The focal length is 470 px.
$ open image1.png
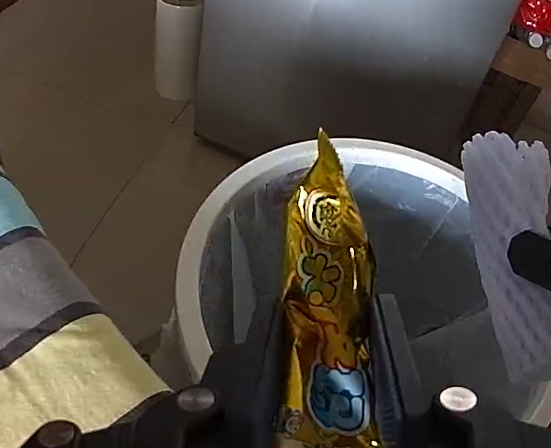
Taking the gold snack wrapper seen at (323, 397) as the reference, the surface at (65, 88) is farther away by 93.6 cm.
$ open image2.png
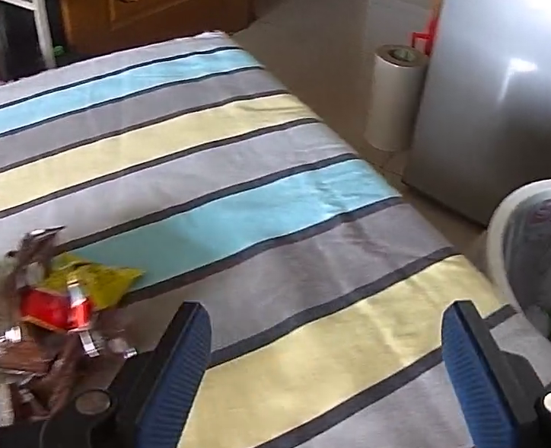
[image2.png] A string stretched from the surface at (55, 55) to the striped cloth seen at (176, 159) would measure 96.7 cm.
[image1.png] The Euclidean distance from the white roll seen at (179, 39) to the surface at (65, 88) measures 34.0 cm.
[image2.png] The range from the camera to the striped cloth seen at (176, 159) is 32.0 cm.
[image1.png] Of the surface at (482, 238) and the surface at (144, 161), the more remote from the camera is the surface at (144, 161).
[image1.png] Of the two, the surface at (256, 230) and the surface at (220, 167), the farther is the surface at (220, 167).
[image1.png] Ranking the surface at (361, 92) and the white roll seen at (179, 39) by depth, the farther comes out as the white roll seen at (179, 39).
